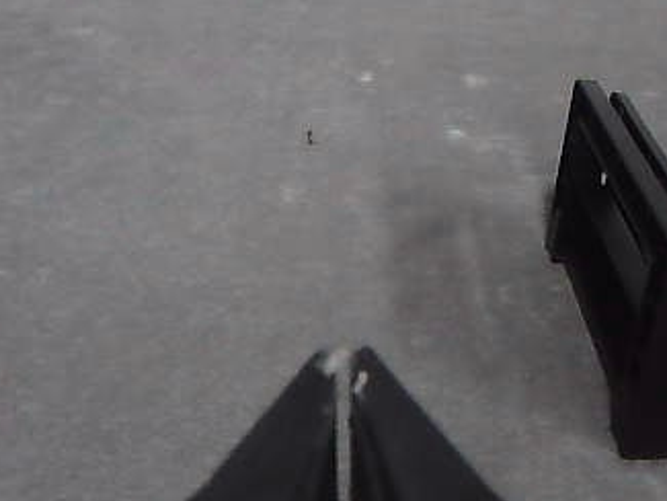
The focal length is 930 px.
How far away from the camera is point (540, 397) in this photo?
0.326m

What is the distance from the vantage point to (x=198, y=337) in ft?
1.134

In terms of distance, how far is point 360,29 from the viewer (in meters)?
0.612

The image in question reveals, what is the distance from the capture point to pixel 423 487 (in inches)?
3.50

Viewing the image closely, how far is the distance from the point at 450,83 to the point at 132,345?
0.282 meters

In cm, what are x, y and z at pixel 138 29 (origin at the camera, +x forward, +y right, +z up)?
(59.8, -12.7, 14.4)

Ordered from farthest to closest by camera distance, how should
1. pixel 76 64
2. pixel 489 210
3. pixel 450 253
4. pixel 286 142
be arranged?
pixel 76 64
pixel 286 142
pixel 489 210
pixel 450 253

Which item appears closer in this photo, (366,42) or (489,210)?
(489,210)

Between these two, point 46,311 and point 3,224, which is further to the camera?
point 3,224

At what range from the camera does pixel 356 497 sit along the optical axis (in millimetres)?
115

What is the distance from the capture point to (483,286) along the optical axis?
37.7 cm

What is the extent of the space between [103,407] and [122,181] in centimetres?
14.8

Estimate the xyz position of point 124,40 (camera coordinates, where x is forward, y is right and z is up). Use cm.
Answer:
(58.3, -13.3, 13.4)

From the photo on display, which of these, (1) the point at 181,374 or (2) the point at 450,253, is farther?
(2) the point at 450,253

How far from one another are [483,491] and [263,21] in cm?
56.4

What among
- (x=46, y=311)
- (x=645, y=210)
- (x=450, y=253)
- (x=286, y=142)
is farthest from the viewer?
(x=286, y=142)

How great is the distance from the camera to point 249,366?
1.095ft

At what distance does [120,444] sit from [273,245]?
0.121m

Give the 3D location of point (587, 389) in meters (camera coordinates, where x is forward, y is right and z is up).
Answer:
(0.331, 0.089, -0.048)

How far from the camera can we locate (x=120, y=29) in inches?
23.49

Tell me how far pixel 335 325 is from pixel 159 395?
7.1cm

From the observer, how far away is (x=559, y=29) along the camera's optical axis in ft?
2.053

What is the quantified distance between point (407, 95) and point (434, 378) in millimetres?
238
